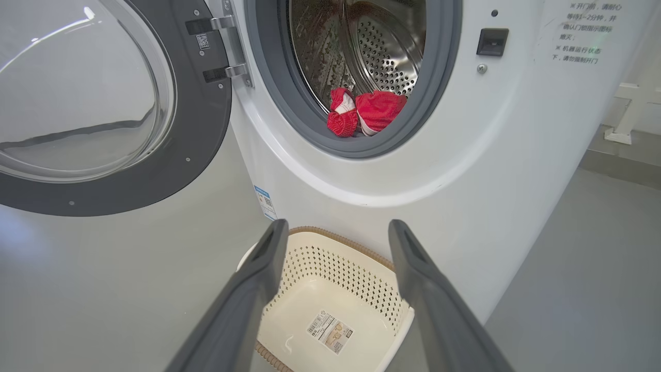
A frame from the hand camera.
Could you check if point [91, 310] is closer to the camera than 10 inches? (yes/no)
No.
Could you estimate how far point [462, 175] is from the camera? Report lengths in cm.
27.2 centimeters.
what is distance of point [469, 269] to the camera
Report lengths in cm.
33.4 centimeters.
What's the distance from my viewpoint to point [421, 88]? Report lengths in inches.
10.6 inches.
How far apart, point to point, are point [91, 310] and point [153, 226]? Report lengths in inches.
10.6 inches.
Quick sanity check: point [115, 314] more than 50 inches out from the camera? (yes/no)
No.
